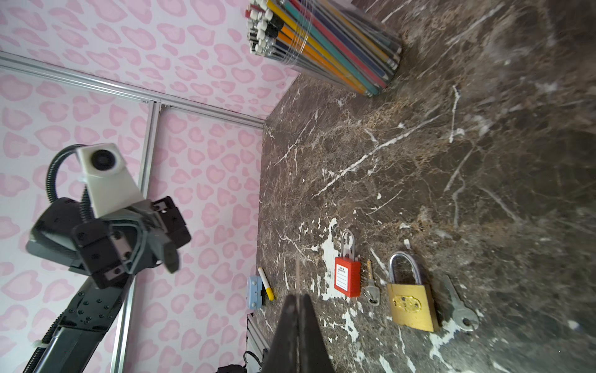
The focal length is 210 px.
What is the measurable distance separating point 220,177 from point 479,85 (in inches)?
31.54

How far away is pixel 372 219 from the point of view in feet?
0.970

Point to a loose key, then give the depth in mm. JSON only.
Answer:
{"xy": [371, 289], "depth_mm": 282}

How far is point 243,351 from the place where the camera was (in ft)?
2.592

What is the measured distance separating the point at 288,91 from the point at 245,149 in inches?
13.64

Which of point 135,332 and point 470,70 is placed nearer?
point 470,70

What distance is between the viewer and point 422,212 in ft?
0.763

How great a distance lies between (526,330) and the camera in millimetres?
154

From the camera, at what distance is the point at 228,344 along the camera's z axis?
0.772 metres

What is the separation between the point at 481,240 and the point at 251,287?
1.986 feet

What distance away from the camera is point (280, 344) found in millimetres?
65

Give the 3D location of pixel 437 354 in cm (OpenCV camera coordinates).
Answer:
(14.0, 15.5, 20.6)

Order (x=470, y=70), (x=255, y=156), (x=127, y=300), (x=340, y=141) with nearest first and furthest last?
(x=470, y=70) < (x=340, y=141) < (x=127, y=300) < (x=255, y=156)

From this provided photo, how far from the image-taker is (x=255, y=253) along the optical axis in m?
0.857

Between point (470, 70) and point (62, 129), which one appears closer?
point (470, 70)

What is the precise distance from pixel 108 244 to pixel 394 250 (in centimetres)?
32.7

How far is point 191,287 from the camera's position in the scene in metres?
0.747

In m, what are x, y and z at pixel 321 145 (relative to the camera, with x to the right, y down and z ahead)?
(0.052, -0.083, 0.439)
